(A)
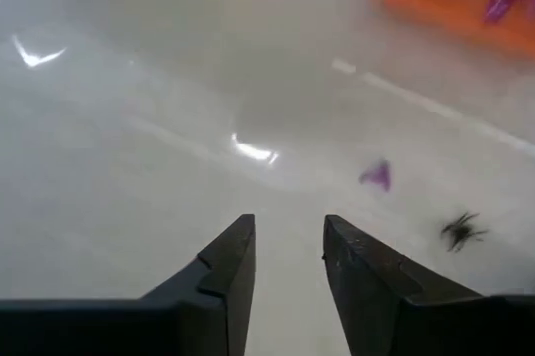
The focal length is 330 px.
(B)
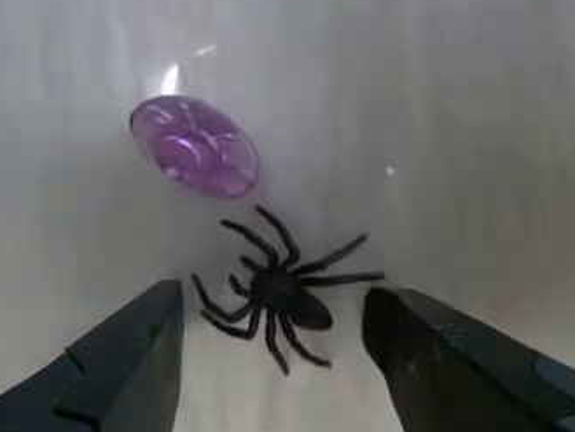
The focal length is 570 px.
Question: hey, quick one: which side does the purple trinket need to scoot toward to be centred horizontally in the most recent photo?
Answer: Right.

